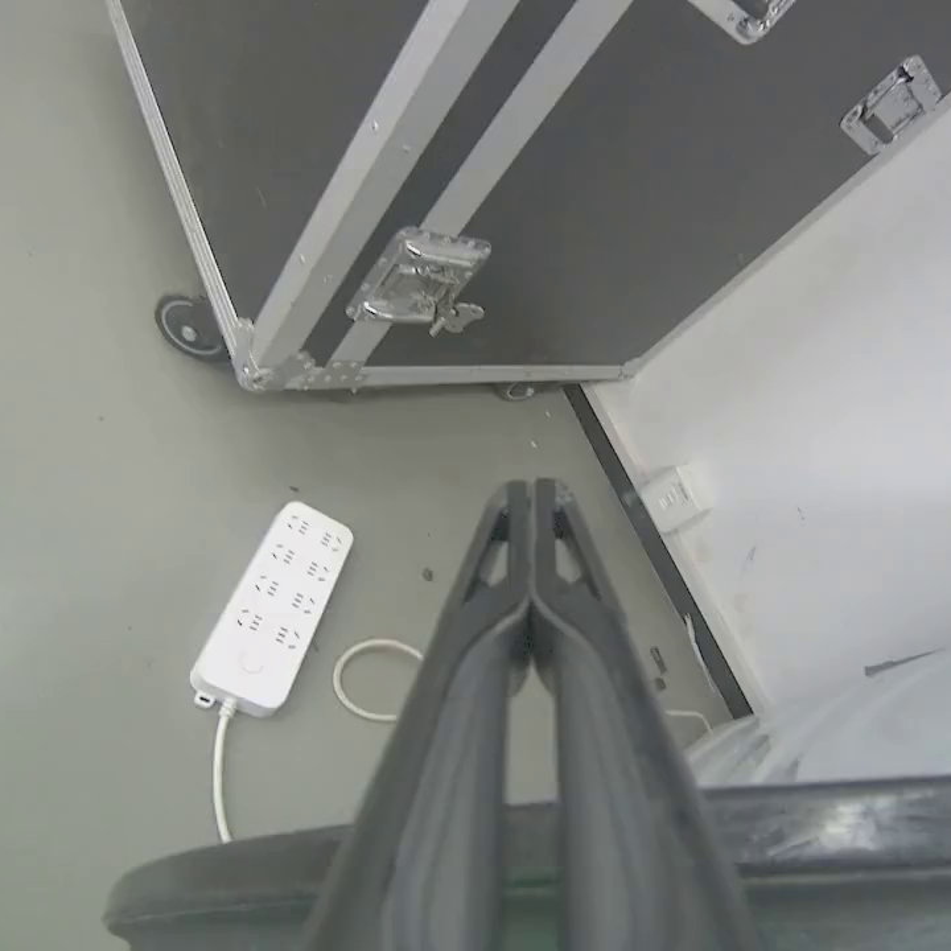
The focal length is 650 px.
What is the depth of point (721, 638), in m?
1.19
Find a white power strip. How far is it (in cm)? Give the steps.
Pixel: (275, 608)
Opposite edges: (231, 700), (324, 514)
Size in pixels = √((324 − 231)² + (700 − 514)²) = 208 px
Real size ≈ 25.0 cm
Depth = focal length × real size / size in pixels = 650 × 25.0 / 208 = 78.1 cm
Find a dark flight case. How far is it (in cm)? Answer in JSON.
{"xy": [558, 198], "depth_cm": 78.1}
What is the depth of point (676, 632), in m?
1.15
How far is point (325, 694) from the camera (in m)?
0.72
